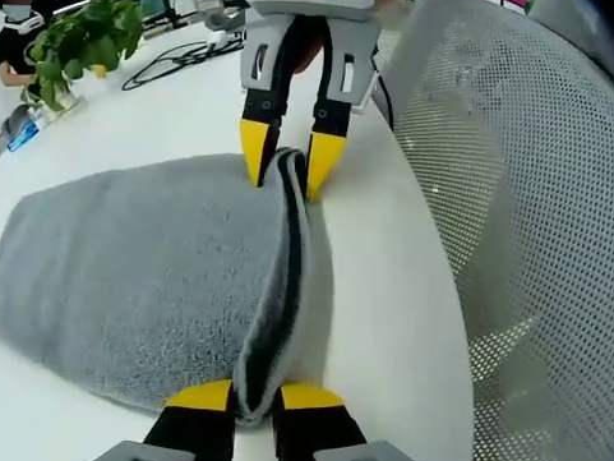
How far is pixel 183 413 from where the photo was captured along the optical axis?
2.64 inches

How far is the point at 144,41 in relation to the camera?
40.54 inches

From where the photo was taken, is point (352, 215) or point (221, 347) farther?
point (352, 215)

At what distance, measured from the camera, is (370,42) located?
13.5 centimetres

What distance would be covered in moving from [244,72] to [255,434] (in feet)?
0.697

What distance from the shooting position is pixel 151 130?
28.2 cm

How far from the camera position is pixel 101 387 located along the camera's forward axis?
0.316ft

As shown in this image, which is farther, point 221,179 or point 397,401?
point 221,179

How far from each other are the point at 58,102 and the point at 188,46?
39.5cm

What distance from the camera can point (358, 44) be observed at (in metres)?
0.137

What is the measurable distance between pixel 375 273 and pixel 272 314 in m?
0.066

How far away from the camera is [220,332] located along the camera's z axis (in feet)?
0.392

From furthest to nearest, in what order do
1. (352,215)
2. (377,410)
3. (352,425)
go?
(352,215)
(377,410)
(352,425)

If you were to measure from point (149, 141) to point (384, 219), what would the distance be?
10.47 inches

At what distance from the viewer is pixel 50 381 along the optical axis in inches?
3.99

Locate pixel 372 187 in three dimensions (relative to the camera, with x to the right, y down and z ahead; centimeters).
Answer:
(4.9, -3.3, 19.7)

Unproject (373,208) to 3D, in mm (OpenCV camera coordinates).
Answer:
(46, -15, 184)

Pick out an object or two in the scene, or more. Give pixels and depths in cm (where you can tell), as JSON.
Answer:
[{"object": "white table", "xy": [7, 446]}, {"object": "grey towel", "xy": [134, 286], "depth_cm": 13.3}]
